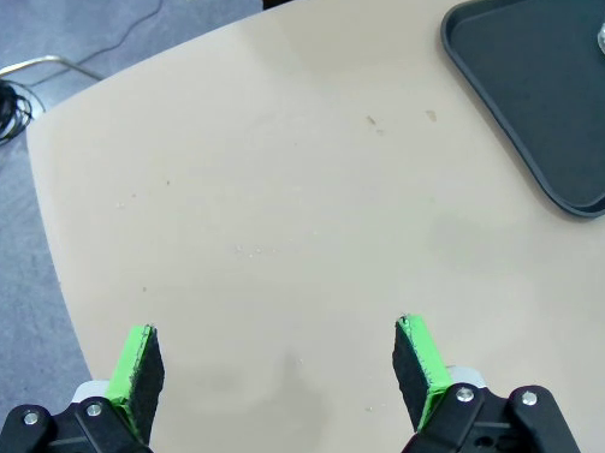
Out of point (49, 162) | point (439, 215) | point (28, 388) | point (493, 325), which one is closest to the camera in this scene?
point (493, 325)

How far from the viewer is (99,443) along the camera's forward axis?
79 millimetres

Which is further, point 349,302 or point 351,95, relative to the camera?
point 351,95

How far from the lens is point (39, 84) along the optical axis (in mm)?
1435

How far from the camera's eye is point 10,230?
4.047 ft

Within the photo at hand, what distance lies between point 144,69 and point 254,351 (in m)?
0.31

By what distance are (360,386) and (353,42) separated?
329 mm

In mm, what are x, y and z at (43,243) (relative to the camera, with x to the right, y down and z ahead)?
(-820, 58, 1218)

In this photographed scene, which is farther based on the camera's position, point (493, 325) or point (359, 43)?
point (359, 43)

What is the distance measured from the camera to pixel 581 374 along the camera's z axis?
1.057 feet

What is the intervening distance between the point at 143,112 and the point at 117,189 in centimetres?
8.4

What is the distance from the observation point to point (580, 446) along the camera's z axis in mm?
304

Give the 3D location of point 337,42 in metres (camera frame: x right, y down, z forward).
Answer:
(0.037, -0.189, 0.420)

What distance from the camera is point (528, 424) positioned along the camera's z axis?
0.271 feet

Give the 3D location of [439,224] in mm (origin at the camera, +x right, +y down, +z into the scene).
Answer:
(119, -2, 366)

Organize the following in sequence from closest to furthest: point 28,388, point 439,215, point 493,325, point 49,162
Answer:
point 493,325, point 439,215, point 49,162, point 28,388

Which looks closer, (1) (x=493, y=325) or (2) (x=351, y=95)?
(1) (x=493, y=325)

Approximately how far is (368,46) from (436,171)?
15.0cm

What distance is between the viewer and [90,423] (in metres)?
0.08

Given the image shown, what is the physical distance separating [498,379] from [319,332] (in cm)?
15.8

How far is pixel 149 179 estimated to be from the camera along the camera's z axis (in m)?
0.39

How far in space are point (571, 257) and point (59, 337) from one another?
1285 millimetres

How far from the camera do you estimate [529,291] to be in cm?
34.6
